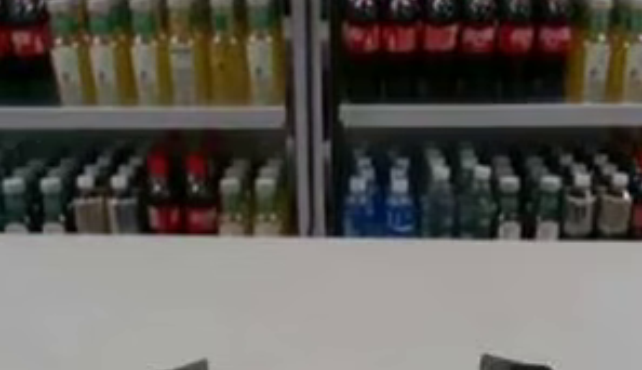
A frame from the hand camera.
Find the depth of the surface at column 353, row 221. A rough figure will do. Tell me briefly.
Its depth is about 1.4 metres.
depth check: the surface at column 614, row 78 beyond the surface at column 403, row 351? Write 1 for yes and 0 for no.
1
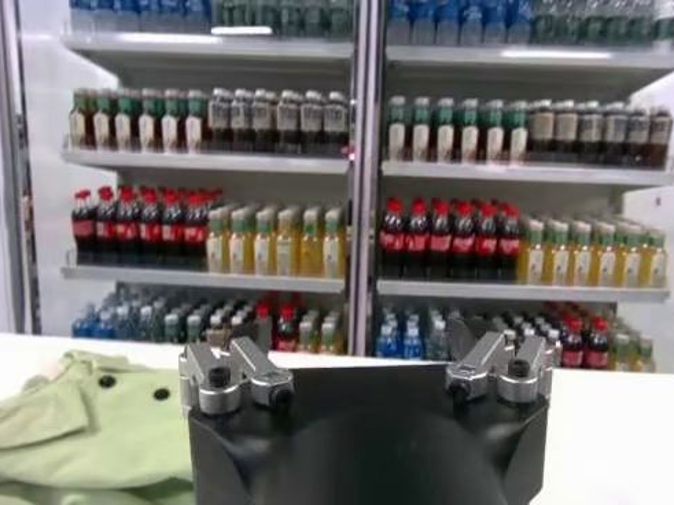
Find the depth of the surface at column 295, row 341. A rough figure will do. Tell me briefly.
Its depth is about 1.4 metres.
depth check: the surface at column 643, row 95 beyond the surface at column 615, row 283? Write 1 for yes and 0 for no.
1
